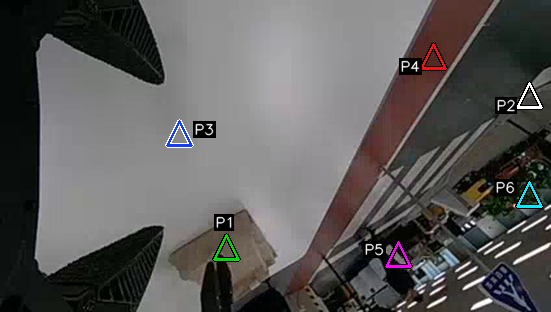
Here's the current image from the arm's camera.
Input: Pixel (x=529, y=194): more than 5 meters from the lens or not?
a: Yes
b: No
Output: a
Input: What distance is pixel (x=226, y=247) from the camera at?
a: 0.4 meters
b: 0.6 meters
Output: b
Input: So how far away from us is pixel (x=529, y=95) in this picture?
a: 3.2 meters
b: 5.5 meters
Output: b
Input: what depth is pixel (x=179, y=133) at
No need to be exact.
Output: 0.3 meters
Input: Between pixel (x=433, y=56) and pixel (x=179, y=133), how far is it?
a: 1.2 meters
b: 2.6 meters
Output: b
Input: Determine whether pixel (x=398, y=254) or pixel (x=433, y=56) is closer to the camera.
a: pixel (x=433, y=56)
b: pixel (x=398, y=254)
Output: a
